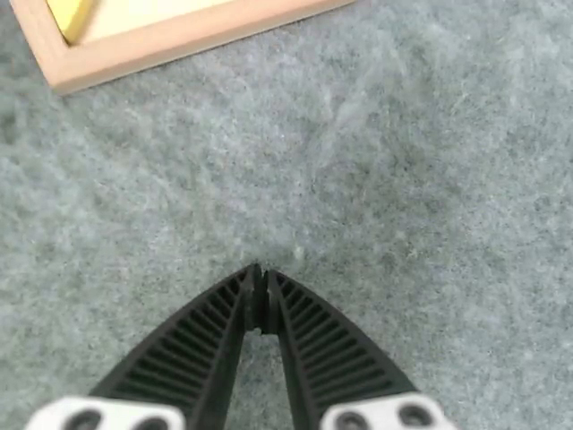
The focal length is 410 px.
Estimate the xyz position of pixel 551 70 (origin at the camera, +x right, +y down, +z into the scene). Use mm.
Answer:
(119, -62, 180)

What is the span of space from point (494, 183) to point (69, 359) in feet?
0.547

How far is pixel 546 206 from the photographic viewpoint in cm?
17.3

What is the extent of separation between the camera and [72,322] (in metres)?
0.124

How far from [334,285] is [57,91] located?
0.111 metres

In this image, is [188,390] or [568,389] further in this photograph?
[568,389]

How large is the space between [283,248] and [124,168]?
0.193ft

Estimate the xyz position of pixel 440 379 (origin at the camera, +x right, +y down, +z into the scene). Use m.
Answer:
(0.059, 0.063, 0.152)

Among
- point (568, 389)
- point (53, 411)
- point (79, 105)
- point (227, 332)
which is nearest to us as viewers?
point (53, 411)

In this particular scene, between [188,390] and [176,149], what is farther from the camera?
[176,149]

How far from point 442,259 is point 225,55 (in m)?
0.111

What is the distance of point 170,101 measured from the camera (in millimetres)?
139

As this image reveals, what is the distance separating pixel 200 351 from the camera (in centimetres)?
9.5

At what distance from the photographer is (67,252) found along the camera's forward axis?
0.126 metres

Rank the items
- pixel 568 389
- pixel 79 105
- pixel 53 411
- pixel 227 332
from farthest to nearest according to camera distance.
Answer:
1. pixel 568 389
2. pixel 79 105
3. pixel 227 332
4. pixel 53 411

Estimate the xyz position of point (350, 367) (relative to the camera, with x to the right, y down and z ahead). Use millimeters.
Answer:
(15, 34, 89)

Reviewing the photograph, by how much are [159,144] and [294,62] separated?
0.058m

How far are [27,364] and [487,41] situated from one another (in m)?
0.207

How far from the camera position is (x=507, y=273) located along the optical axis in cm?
16.4

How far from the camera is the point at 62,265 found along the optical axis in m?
0.125

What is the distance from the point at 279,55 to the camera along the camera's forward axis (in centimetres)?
15.0

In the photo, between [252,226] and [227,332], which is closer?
[227,332]

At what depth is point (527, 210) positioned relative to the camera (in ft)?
0.558
